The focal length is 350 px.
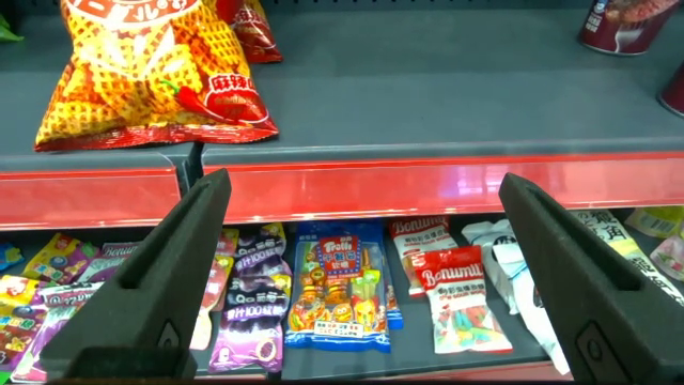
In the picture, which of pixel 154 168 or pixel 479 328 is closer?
pixel 154 168

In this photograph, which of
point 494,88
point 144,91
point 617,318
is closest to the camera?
point 617,318

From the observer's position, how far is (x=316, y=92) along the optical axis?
27.6 cm

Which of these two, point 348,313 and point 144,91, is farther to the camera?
point 348,313

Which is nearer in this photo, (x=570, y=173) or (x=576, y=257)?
(x=576, y=257)

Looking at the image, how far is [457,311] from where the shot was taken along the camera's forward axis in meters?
0.522

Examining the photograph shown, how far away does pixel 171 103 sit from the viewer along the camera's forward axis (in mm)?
209

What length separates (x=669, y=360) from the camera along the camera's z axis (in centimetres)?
6.2

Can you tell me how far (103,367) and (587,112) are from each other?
324 millimetres

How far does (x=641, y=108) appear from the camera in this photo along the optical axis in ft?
0.889

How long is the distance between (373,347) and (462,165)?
13.93 inches

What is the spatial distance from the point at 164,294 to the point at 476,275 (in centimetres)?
54.2

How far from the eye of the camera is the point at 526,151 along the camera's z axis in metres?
0.235

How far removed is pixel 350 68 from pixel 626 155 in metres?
0.219

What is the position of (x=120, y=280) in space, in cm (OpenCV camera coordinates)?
(-5.0, 1.9, 7.8)

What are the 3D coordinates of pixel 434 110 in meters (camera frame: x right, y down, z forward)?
(0.070, -0.064, 0.261)

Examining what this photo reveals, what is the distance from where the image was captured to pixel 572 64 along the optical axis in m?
0.322

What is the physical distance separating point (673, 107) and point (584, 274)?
0.281 metres

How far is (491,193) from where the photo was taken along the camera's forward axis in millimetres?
239

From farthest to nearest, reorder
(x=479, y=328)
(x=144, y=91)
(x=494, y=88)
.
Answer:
1. (x=479, y=328)
2. (x=494, y=88)
3. (x=144, y=91)

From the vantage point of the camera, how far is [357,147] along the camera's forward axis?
0.743 ft

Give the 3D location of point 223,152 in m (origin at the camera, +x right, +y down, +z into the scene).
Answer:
(-0.074, -0.028, 0.221)

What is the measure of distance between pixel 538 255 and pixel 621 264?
0.076 ft
